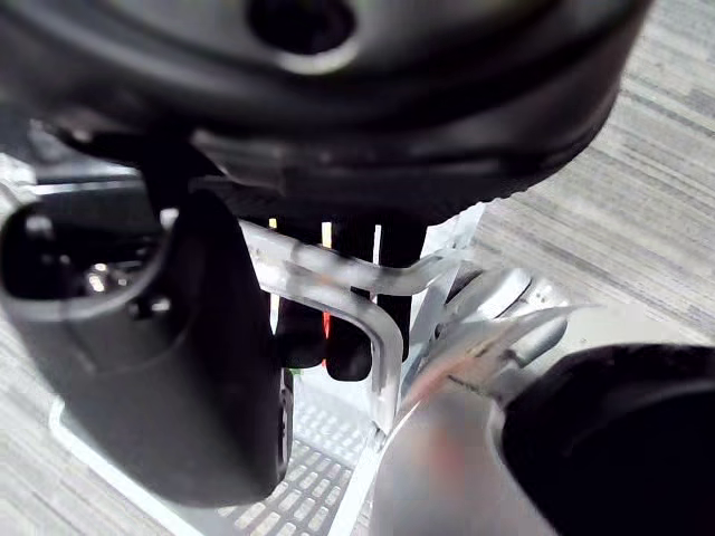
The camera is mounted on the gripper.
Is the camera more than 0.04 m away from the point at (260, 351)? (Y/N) Y.
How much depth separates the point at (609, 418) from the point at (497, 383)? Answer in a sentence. I'd say 0.020 m.
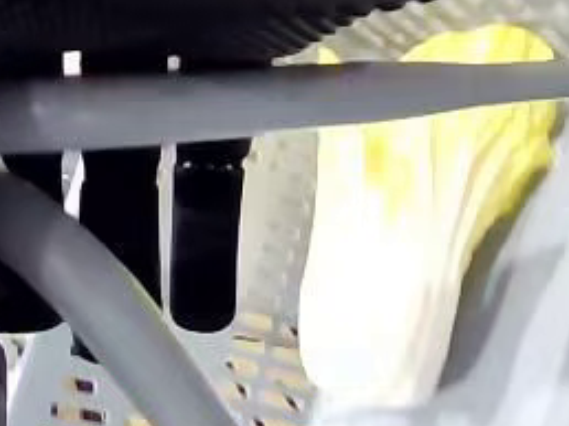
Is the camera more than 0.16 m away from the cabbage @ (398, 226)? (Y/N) Y.
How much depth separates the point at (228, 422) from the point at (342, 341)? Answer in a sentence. I'd say 0.198 m.
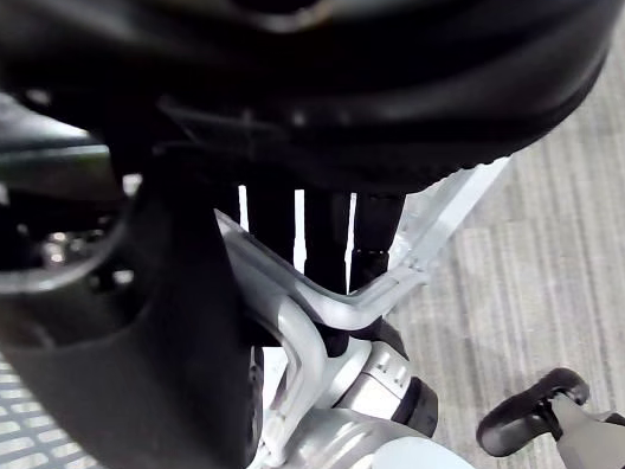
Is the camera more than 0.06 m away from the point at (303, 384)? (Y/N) Y.
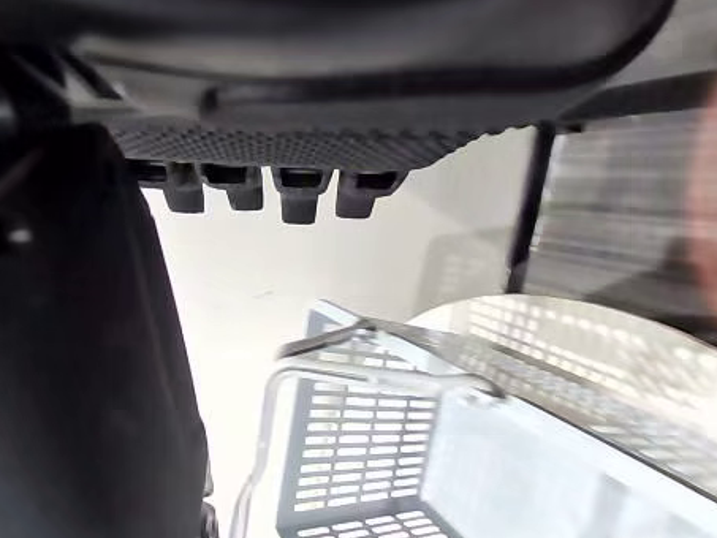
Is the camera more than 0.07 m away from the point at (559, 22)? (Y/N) N.
